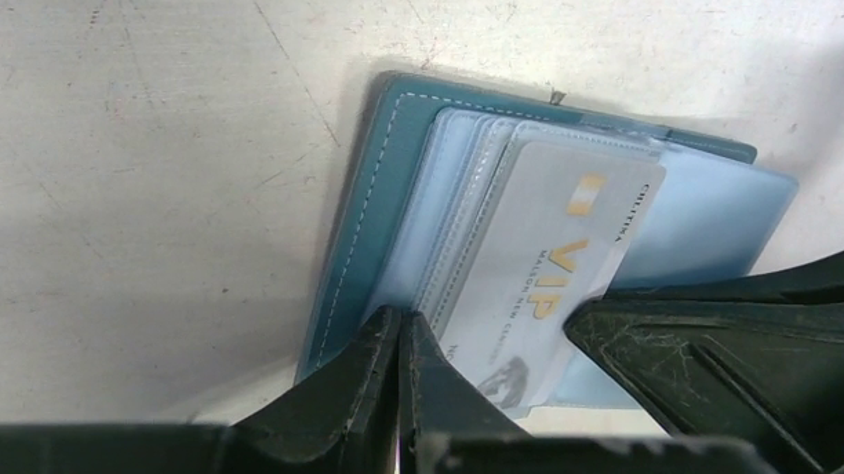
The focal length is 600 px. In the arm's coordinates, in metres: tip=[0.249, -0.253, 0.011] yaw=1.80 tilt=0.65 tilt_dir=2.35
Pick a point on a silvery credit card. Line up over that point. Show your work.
Silvery credit card: at (557, 228)
Where the gripper would land: (383, 307)
Error right in the picture ~ 0.045 m
Error up in the picture ~ 0.017 m
Picture right, in the arm's axes = (cos(yaw), sin(yaw)) = (cos(1.80), sin(1.80)) = (-0.227, 0.974)
Picture up, in the arm's axes = (-sin(yaw), cos(yaw)) = (-0.974, -0.227)
Move = error right * picture right + error up * picture up = 0.045 * (-0.227, 0.974) + 0.017 * (-0.974, -0.227) = (-0.027, 0.040) m
New position = tip + move = (0.249, -0.253) + (-0.027, 0.040) = (0.222, -0.213) m
Length of the move = sqrt((-0.027)**2 + 0.040**2) = 0.048 m
Already lined up (within 0.02 m)? 0.048 >= 0.02, so no
